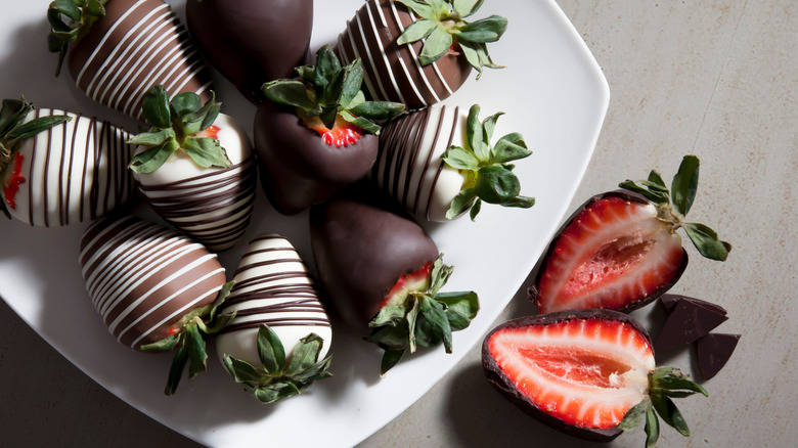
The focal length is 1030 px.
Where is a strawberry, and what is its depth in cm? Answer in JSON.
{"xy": [624, 245], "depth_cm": 28.7}
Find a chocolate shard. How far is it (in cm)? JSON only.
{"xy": [688, 324], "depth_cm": 29.9}
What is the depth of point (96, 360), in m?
0.272
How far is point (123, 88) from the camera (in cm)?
26.2
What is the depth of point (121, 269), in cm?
25.7
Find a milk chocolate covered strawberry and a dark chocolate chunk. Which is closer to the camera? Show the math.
Milk chocolate covered strawberry: pixel (386, 274), depth ≈ 25.3 cm
Dark chocolate chunk: pixel (715, 352), depth ≈ 30.3 cm
Compare the depths: 25.3 < 30.3
Closer to the camera: milk chocolate covered strawberry
